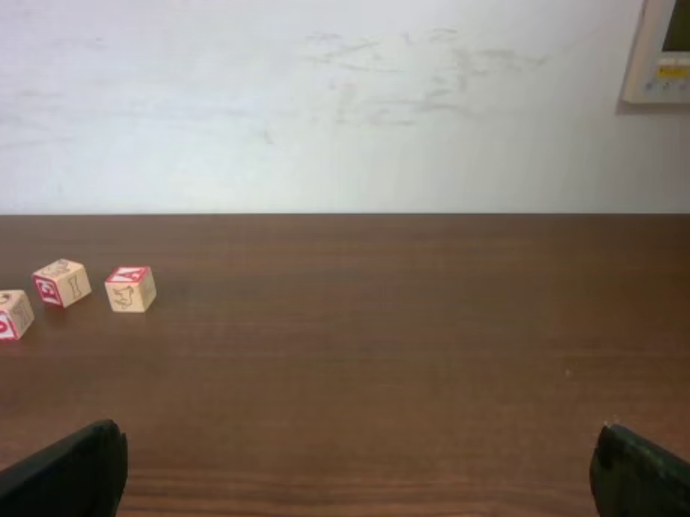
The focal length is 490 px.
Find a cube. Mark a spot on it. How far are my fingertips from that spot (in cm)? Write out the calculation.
Where the fingertips would meet: pixel (355, 447), depth: about 9.5 cm
Cube: pixel (62, 283), depth: about 42.9 cm
Forward = object depth - fingertip depth = 42.9 - 9.5 = 33.4 cm
Right of the fingertips: about -26.0 cm
Down from the fingertips: about -2.2 cm
Distance = sqrt(forward^2 + right^2 + down^2) = sqrt(33.4^2 + (-26.0)^2 + (-2.2)^2) = 42.4 cm
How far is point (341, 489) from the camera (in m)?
0.281
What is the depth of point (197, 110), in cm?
56.4
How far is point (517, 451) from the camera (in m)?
0.304
